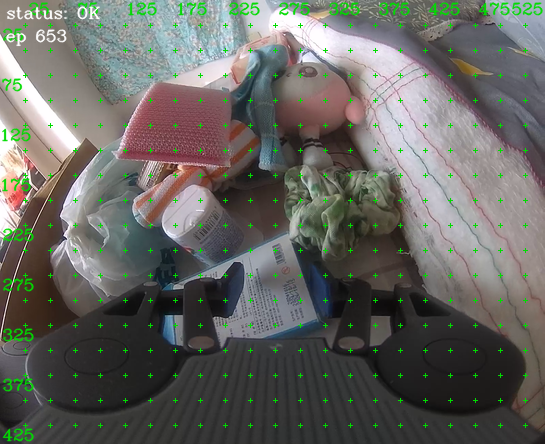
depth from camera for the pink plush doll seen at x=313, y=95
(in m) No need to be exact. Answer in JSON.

{"result_m": 0.21}

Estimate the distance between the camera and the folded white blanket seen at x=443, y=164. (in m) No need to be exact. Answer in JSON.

{"result_m": 0.13}

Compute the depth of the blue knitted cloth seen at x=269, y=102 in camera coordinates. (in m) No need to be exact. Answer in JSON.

{"result_m": 0.21}

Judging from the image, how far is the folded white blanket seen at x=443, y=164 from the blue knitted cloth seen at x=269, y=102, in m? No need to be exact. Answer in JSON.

{"result_m": 0.15}

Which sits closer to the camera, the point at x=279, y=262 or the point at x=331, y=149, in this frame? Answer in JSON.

{"result": "point at x=279, y=262"}

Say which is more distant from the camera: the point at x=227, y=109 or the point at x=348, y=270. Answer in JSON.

{"result": "point at x=227, y=109"}

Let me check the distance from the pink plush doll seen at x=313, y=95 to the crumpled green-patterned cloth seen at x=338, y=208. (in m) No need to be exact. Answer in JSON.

{"result_m": 0.12}

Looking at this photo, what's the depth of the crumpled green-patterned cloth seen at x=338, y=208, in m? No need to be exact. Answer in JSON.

{"result_m": 0.16}

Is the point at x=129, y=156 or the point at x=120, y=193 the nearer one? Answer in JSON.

{"result": "point at x=129, y=156"}

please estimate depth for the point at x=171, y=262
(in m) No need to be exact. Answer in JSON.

{"result_m": 0.22}

